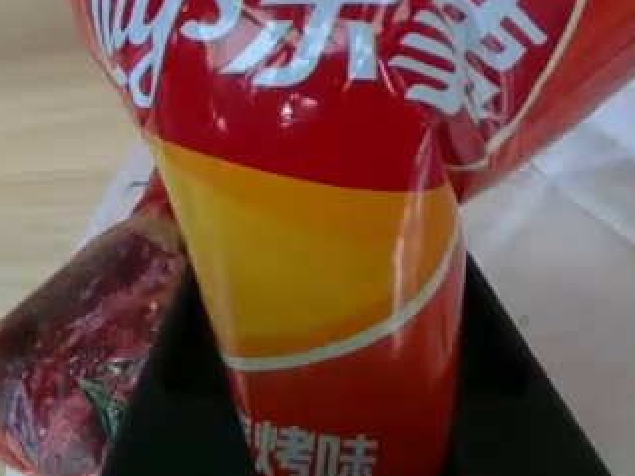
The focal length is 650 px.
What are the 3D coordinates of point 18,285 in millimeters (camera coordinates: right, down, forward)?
(-177, 28, 377)

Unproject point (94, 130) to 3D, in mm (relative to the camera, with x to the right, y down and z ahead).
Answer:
(-141, -68, 403)

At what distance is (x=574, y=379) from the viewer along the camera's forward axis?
25.4 centimetres

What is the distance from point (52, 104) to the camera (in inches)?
16.82

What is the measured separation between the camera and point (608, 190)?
27.3cm

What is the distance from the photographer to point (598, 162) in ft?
0.91

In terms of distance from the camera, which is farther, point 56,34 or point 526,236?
point 56,34

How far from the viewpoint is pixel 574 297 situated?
266 millimetres

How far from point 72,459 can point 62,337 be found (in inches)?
0.79

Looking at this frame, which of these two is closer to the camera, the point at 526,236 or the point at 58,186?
the point at 526,236

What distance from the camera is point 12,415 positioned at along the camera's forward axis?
0.363 feet

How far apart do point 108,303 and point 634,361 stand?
0.21 m

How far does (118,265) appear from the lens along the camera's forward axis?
4.52 inches

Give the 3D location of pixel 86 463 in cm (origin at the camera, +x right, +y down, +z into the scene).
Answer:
(-3.6, 3.5, 10.0)

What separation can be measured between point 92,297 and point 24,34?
1.409 ft

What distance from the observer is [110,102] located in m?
0.41

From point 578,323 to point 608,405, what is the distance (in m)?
0.03

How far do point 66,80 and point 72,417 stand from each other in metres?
0.38

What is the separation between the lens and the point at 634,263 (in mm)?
262

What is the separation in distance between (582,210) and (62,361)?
22.9 centimetres
